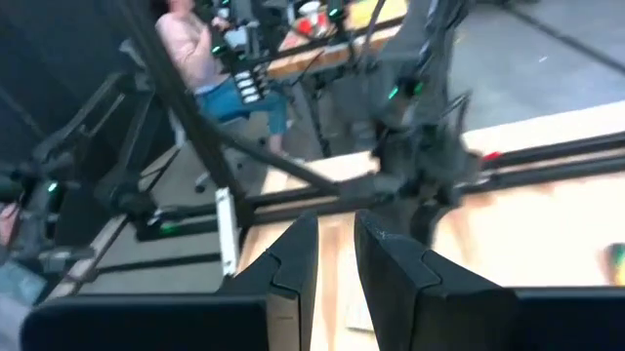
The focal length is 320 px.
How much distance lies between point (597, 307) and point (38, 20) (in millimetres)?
3019

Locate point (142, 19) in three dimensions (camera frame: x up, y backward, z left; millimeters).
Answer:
(207, -425, 228)

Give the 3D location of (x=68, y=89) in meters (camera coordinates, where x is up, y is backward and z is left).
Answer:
(0.616, -2.306, 1.776)

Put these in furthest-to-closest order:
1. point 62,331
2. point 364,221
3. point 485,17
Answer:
point 485,17 → point 364,221 → point 62,331

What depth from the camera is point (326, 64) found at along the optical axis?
1460 millimetres

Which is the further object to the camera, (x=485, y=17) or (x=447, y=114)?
(x=485, y=17)

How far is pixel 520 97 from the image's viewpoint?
215.6cm

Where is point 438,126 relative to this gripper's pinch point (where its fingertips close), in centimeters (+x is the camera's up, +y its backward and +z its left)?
(6.8, -22.9, -12.6)

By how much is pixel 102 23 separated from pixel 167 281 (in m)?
2.221

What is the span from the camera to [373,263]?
0.282ft

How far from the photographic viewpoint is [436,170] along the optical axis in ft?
1.105

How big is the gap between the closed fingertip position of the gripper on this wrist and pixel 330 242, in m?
0.453

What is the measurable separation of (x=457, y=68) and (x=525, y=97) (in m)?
0.771

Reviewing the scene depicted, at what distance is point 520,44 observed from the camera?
2789mm

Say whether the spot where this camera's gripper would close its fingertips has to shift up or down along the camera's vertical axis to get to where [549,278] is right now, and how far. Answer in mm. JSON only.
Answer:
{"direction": "down", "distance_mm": 114}

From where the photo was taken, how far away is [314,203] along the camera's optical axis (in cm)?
62.3

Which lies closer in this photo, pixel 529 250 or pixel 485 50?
pixel 529 250

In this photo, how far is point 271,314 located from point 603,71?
2934 mm

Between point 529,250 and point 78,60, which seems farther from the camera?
point 78,60

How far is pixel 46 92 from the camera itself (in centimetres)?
215.9

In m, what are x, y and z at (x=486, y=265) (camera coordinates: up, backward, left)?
(-0.128, -0.433, -0.242)

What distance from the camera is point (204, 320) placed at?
0.113 ft

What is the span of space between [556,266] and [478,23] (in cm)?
387.0

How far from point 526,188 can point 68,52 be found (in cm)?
295.5

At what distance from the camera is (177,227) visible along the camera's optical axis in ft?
2.296

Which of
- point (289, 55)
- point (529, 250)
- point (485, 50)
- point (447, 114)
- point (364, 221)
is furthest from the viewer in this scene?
point (485, 50)

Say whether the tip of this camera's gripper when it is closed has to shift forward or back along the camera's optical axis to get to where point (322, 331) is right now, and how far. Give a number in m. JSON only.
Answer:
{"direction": "forward", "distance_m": 0.321}
